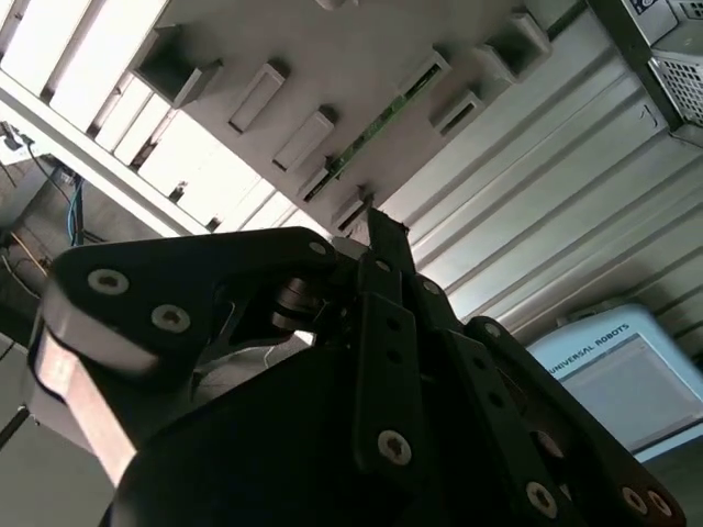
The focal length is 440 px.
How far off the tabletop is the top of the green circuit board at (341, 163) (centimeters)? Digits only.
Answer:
3.0
